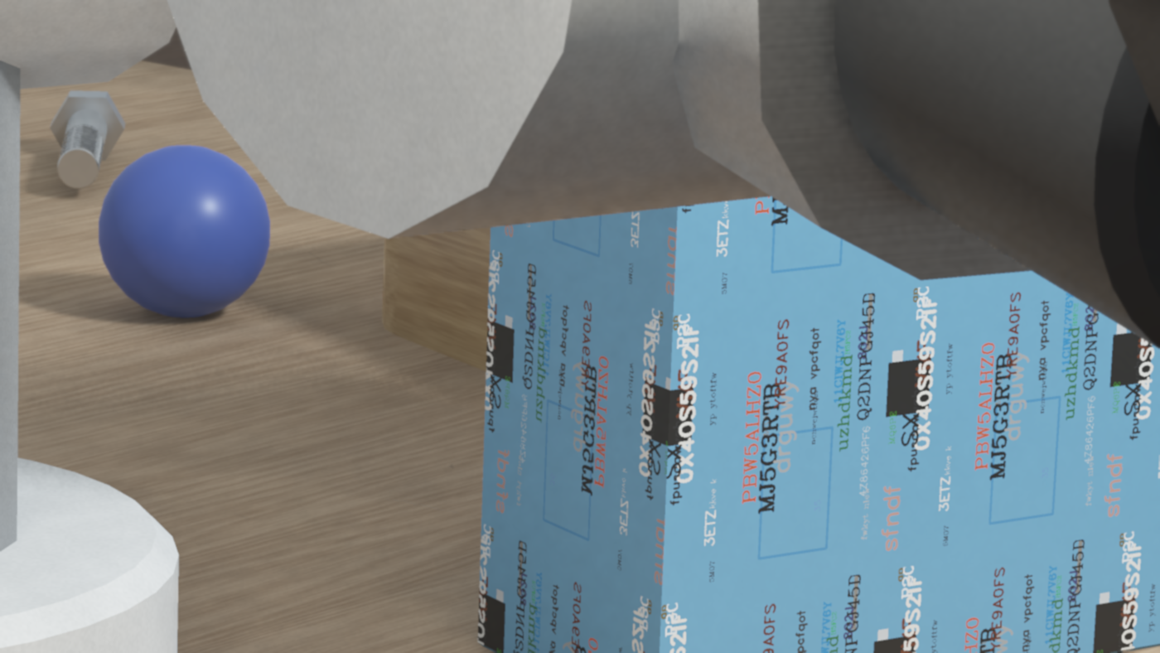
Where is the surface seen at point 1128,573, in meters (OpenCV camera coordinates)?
(0.106, 0.048, 0.877)

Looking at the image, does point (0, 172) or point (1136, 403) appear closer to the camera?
point (0, 172)

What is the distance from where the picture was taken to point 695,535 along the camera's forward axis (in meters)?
0.816

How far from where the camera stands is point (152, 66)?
58.26 inches

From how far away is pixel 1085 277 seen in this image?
49.1 centimetres

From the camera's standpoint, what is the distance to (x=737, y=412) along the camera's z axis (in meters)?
0.816

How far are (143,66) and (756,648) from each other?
0.688 metres

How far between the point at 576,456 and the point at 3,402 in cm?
10.9

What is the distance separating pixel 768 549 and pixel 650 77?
30.2 cm

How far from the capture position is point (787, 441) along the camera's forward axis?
0.823 meters

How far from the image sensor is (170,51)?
20.559ft

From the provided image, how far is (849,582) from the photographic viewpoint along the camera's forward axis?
0.839 m

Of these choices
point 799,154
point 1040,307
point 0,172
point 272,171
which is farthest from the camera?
point 1040,307

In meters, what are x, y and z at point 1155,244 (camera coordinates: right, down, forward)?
(0.061, -0.009, 0.482)

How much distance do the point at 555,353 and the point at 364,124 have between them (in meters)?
0.282

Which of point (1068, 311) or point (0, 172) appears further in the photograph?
point (1068, 311)

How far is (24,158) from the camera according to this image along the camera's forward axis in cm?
132.2
